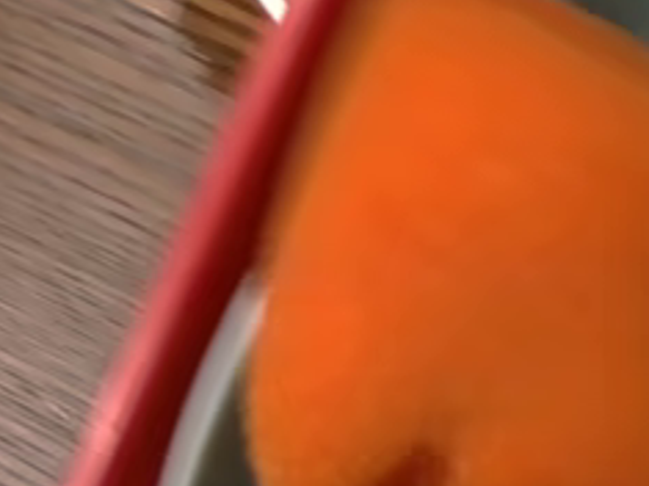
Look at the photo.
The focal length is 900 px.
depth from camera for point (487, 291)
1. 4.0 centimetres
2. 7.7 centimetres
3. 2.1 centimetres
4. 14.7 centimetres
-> 2. 7.7 centimetres
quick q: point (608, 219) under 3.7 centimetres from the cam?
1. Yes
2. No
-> 2. No
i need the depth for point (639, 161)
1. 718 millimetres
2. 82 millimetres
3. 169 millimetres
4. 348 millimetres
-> 2. 82 millimetres
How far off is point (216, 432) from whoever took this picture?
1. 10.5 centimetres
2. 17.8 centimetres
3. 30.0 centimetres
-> 1. 10.5 centimetres
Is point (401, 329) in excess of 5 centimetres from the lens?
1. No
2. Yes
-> 2. Yes
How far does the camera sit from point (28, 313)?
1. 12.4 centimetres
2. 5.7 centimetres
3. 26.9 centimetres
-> 1. 12.4 centimetres
